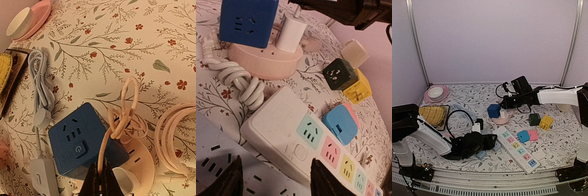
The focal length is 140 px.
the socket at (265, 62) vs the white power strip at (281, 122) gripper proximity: The white power strip
